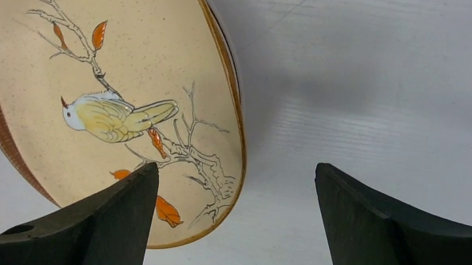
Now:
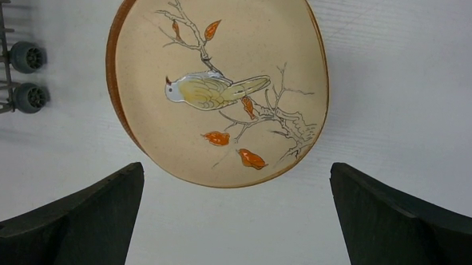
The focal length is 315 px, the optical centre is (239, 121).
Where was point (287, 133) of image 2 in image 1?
[204, 182]
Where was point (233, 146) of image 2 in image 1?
hidden
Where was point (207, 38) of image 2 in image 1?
[96, 47]
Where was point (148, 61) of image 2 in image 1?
[35, 78]
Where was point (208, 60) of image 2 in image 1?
[102, 76]
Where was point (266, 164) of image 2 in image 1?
[181, 221]
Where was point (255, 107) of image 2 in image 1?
[164, 142]
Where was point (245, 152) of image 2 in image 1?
[159, 200]
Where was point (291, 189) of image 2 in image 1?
[242, 232]
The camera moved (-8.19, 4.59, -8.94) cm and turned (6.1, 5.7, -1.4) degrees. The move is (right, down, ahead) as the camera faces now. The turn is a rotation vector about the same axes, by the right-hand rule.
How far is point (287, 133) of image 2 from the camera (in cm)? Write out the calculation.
In image 1: (204, 182)
Lens distortion: small
Without the rotation = (204, 182) rotated by (-6.1, -5.7, 1.4) degrees = (168, 218)
Parallax in x = 168 - 287 = -119 px
Pixels from centre = 168 - 239 = -71 px
Depth = (focal length * move right - pixels from centre * move ahead) / parallax = (315 * (-8.19) - (-71) * (-8.94)) / (-119) = (-2579.85 - 634.74) / (-119) = -3214.59 / (-119) = 27.0 cm
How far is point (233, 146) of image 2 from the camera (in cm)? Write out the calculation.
In image 1: hidden, so can't triangulate
Estimated depth: about 29.2 cm
